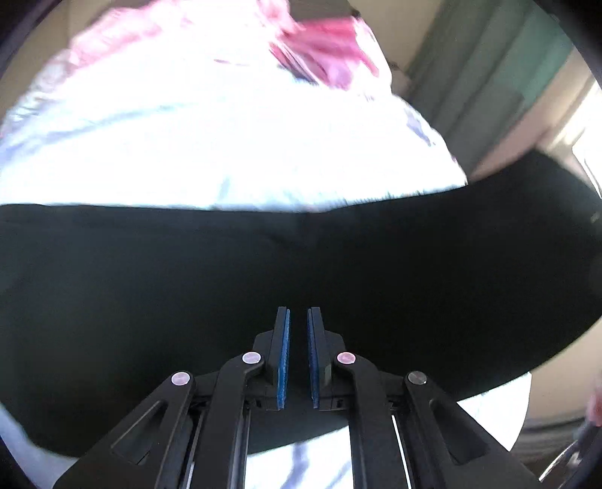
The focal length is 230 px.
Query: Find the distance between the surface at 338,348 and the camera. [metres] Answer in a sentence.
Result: The surface at 338,348 sits 0.084 metres from the camera.
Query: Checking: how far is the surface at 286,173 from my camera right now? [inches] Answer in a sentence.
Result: The estimated depth of the surface at 286,173 from the camera is 10.1 inches.
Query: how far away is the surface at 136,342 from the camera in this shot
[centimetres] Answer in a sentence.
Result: In camera coordinates, the surface at 136,342 has a depth of 14.0 centimetres.
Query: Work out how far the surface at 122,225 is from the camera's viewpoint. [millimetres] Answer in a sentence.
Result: The surface at 122,225 appears at a camera distance of 174 millimetres.
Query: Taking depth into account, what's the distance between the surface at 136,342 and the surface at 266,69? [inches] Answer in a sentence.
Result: distance from the surface at 136,342 to the surface at 266,69 is roughly 20.5 inches
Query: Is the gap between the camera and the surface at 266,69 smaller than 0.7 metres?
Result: Yep
